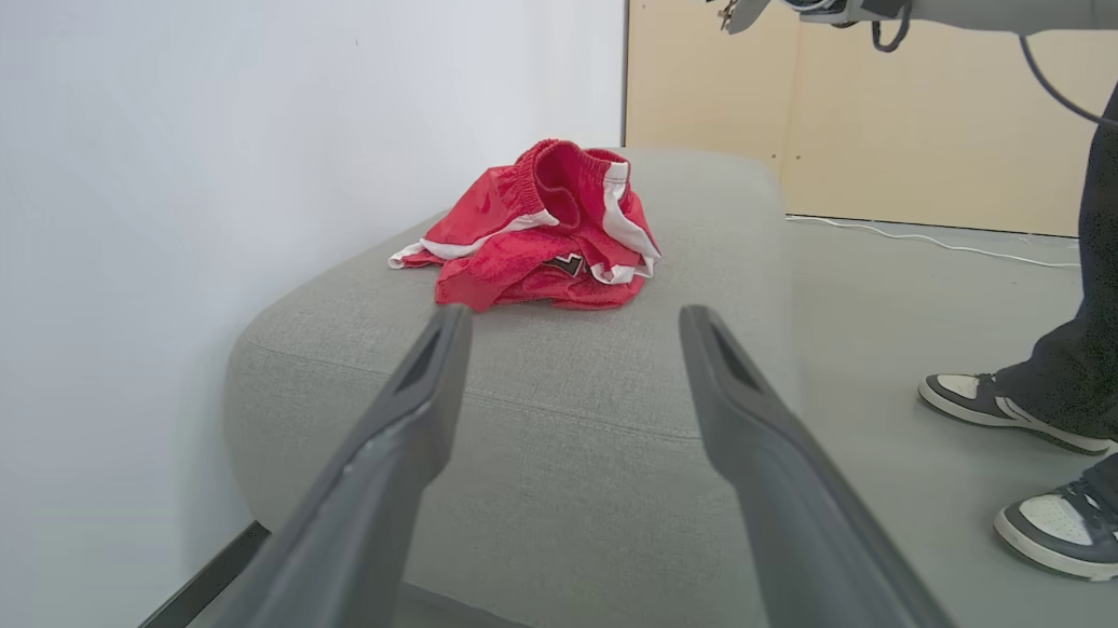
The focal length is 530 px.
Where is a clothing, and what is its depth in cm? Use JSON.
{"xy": [532, 239], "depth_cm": 46.0}
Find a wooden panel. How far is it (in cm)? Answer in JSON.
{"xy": [921, 133], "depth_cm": 163.9}
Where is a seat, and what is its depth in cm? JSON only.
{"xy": [564, 412], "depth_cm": 39.8}
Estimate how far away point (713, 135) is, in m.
1.785
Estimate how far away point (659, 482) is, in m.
0.372
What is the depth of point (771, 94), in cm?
169.3
